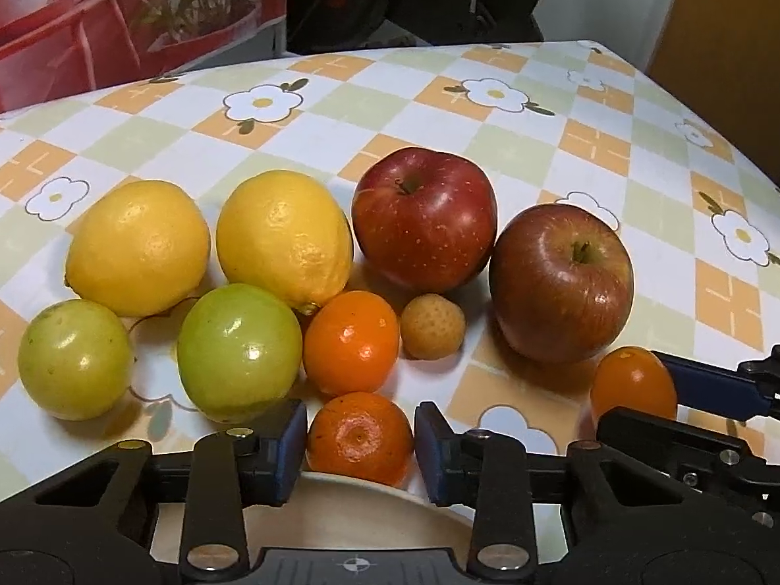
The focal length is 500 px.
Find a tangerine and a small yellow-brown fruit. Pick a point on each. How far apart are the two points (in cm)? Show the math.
Tangerine: pixel (354, 336), depth ≈ 17.6 cm
Small yellow-brown fruit: pixel (431, 321), depth ≈ 19.0 cm
Gap in the image plane ≈ 3.0 cm
Depth gap = 19.0 - 17.6 = 1.4 cm
Total distance = √(gap in the image plane² + depth gap²) = √(3.0² + 1.4²) = 3.3 cm
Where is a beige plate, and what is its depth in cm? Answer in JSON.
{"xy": [333, 512], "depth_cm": 14.7}
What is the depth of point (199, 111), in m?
0.318
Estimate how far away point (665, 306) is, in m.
0.231
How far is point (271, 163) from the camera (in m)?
0.282
